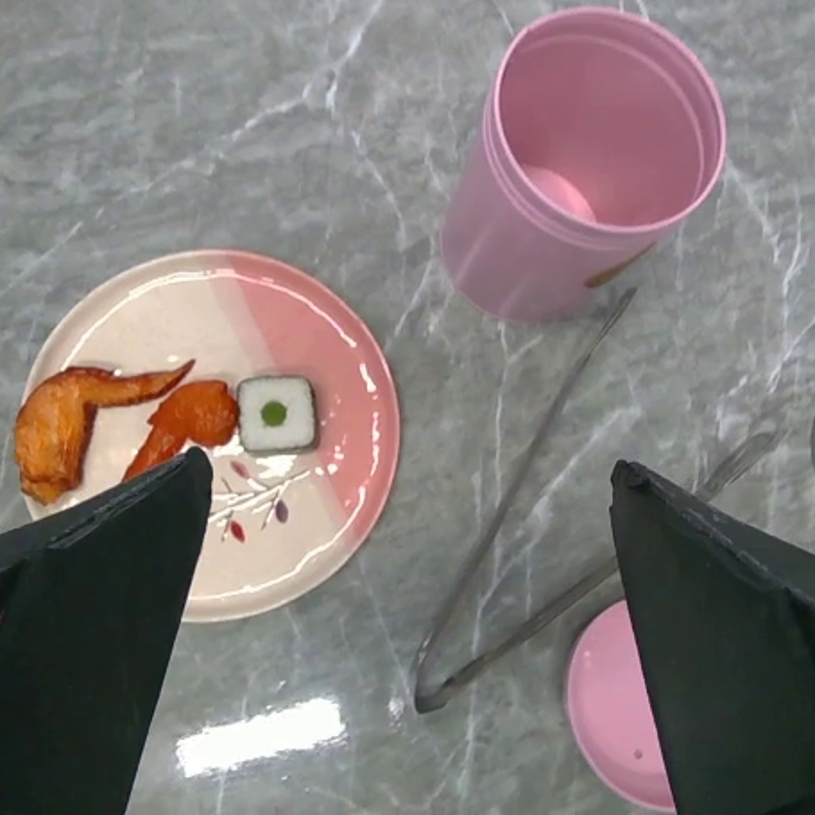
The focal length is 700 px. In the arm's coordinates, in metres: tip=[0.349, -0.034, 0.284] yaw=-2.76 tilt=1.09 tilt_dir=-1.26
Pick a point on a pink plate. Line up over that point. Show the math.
Pink plate: pixel (237, 312)
Spot straight below the gripper: (366, 510)
Offset right in the picture ~ -0.078 m
Offset up in the picture ~ 0.113 m
Picture right, in the arm's axes = (cos(yaw), sin(yaw)) = (cos(-2.76), sin(-2.76)) = (-0.928, -0.372)
Picture up, in the arm's axes = (-sin(yaw), cos(yaw)) = (0.372, -0.928)
Move = offset right * picture right + offset up * picture up = -0.078 * (-0.928, -0.372) + 0.113 * (0.372, -0.928) = (0.114, -0.076) m
Goal = tip + move = (0.349, -0.034) + (0.114, -0.076) = (0.463, -0.110) m
Length of the move = sqrt(0.114**2 + (-0.076)**2) = 0.137 m
Lined up already (within 0.02 m)? 0.137 >= 0.02, so no
